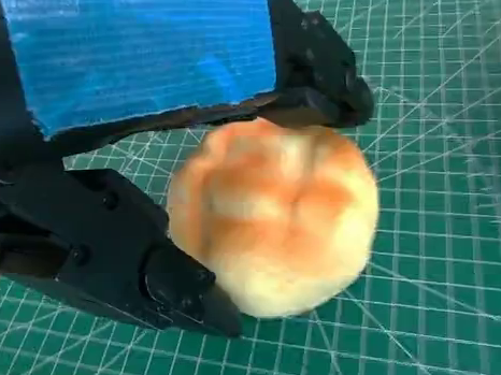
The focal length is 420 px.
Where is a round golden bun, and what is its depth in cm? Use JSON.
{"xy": [274, 218], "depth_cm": 13.2}
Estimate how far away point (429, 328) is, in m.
0.143
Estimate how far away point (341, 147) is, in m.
0.143
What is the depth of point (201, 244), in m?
0.138
